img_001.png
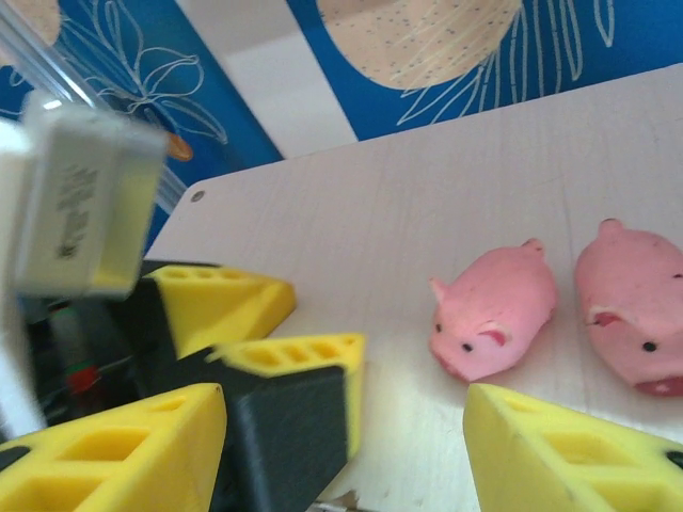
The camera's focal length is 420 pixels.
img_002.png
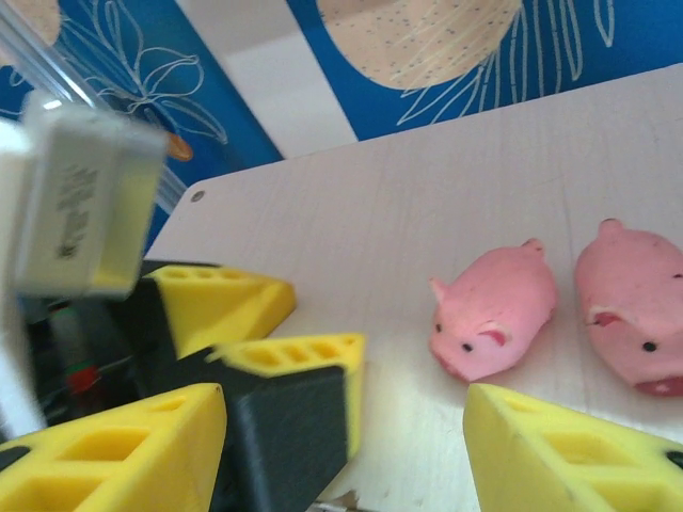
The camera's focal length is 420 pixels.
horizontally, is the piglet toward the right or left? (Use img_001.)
right

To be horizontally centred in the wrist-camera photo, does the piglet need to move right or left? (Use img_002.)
left

